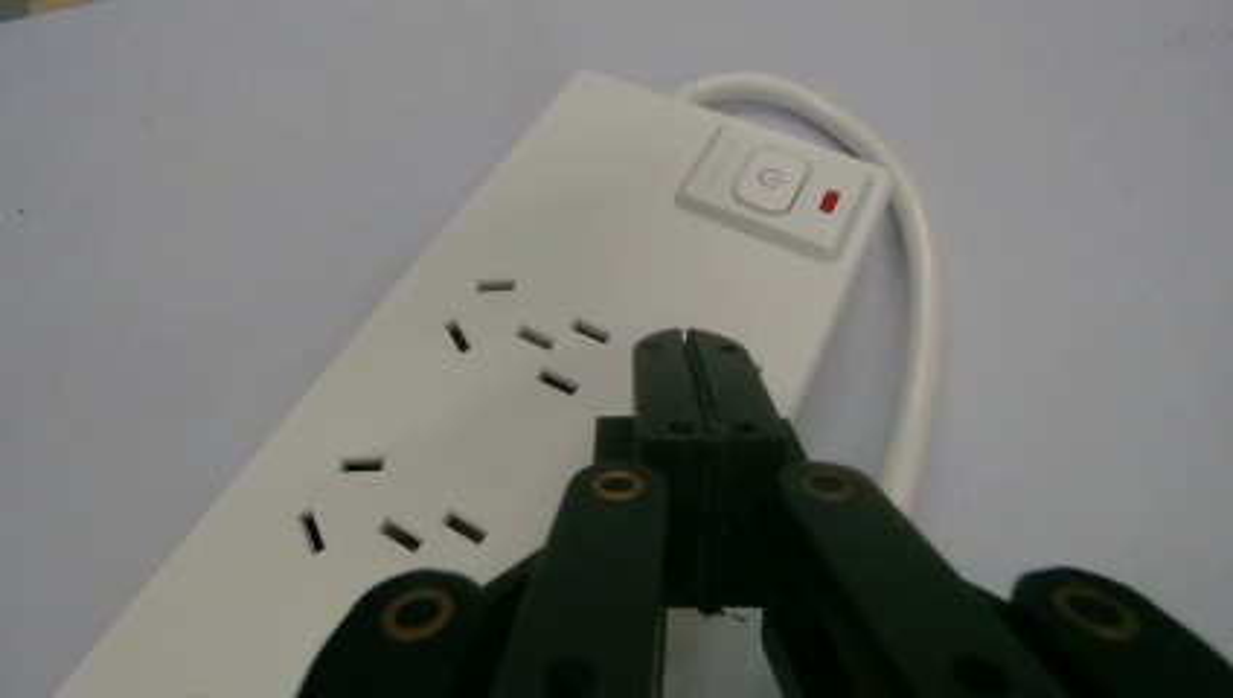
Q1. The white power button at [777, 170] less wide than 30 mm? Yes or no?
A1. yes

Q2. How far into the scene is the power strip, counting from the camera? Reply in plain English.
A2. The power strip is at a depth of 141 mm.

